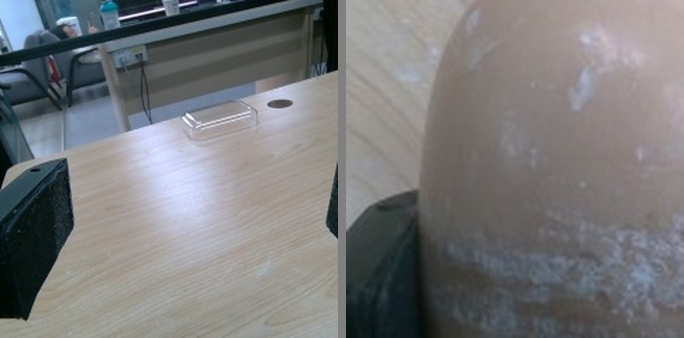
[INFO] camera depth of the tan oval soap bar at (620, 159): 2.8 inches.
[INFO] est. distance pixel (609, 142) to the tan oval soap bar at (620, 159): 0.1 inches.
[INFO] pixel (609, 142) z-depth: 2.8 inches.
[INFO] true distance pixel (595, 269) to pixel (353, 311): 1.1 inches.
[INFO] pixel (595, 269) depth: 2.9 inches.
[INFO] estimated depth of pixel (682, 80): 2.8 inches.
